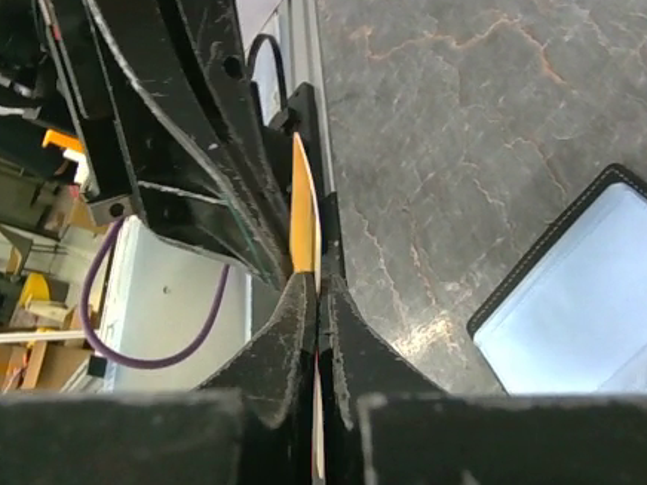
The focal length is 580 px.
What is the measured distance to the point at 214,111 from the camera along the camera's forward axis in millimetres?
200

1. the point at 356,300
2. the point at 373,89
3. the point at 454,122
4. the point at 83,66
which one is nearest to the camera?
the point at 83,66

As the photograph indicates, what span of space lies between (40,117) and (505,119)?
25.5cm

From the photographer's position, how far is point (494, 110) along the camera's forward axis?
0.326m

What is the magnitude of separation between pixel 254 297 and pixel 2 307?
5.413 metres

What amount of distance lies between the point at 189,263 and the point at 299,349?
0.586 m

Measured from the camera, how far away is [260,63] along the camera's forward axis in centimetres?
66.0

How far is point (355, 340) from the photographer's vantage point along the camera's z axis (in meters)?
0.099

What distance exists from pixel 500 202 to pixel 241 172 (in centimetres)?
16.1

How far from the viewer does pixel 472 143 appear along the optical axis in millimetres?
333

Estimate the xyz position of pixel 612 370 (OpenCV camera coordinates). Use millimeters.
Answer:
(107, 47, 216)

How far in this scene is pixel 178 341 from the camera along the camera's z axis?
0.608m

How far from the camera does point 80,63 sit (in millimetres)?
201

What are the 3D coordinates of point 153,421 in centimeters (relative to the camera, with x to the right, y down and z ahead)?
(-1.0, 1.0, 3.4)

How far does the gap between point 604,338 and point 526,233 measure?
0.073 meters

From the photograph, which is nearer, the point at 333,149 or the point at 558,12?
the point at 558,12

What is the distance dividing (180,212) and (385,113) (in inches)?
9.17

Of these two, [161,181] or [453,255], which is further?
[453,255]

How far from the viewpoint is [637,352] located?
21.0cm

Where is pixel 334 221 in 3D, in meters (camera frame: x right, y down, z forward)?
(0.008, -0.016, 0.429)

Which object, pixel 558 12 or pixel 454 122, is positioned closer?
pixel 558 12

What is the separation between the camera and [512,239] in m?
0.287

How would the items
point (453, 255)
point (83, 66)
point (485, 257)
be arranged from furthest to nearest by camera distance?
point (453, 255) → point (485, 257) → point (83, 66)
